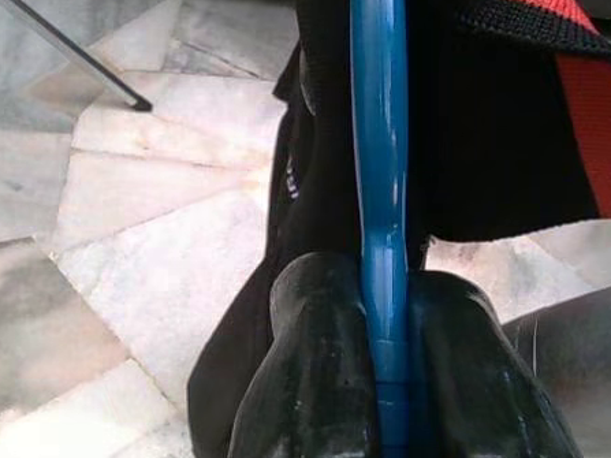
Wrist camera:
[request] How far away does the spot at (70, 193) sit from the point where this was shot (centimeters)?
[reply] Its depth is about 107.0 centimeters.
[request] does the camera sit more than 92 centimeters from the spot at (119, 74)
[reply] Yes.
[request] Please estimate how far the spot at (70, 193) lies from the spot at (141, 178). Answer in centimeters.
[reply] The distance is about 13.4 centimeters.
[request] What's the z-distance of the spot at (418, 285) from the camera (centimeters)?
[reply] 8.2 centimeters.
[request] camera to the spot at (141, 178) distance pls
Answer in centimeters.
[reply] That's 109.4 centimeters.
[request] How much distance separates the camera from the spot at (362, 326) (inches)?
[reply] I'd say 2.9 inches.
